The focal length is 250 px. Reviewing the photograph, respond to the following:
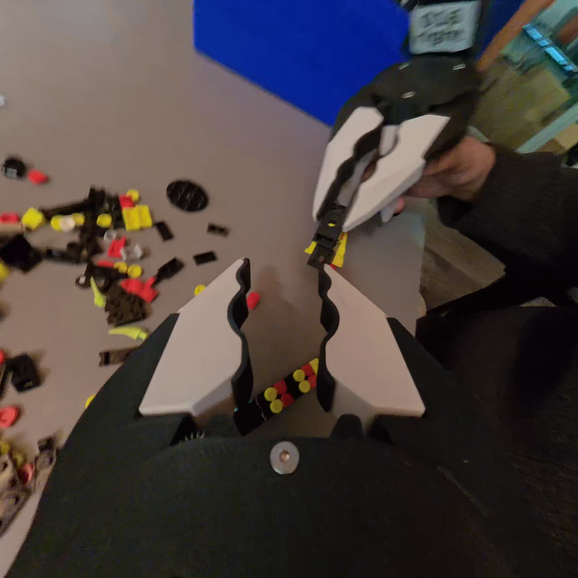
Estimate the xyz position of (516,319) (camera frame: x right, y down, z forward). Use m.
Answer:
(0.219, 0.029, 0.237)

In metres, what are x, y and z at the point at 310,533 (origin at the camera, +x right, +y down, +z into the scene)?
(0.003, 0.040, 0.041)

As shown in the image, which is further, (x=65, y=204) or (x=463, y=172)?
(x=463, y=172)

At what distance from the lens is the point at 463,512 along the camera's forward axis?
4.3cm

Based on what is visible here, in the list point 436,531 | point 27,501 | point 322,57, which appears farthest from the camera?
point 322,57

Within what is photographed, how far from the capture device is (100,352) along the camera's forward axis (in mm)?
137

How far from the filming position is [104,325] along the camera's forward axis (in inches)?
5.74

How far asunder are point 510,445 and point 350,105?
266 millimetres

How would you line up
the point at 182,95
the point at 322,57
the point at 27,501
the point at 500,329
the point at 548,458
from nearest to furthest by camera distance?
the point at 27,501 → the point at 548,458 → the point at 500,329 → the point at 182,95 → the point at 322,57

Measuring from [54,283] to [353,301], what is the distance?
0.170 metres

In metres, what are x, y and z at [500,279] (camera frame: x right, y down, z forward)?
(0.322, -0.015, 0.376)

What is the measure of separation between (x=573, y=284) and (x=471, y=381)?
0.727ft

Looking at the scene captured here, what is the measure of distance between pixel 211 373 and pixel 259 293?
4.98 inches

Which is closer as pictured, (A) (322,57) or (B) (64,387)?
(B) (64,387)

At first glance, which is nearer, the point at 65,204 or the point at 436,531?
the point at 436,531

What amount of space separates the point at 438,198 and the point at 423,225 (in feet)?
0.152

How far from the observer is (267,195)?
0.807ft

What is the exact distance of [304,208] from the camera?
0.260m

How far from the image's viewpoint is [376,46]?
26.4 cm

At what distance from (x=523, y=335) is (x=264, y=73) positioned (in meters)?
0.396

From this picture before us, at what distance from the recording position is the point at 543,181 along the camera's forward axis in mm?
246

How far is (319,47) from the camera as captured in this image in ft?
0.894

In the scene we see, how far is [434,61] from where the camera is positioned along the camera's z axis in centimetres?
18.7
